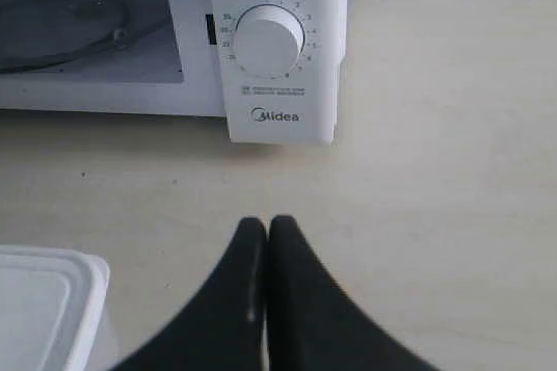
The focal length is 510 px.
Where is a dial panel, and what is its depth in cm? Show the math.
Pixel: (270, 43)
Edges: (260, 77), (274, 7)
Size in pixels = sqrt((274 - 260)^2 + (77 - 7)^2) = 71 px
True size ≈ 4.8 cm
Distance = focal length * true size / size in pixels = 510 * 4.8 / 71 = 34.5 cm
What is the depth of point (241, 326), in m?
0.073
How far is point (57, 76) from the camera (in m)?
0.440
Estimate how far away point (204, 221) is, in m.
0.362
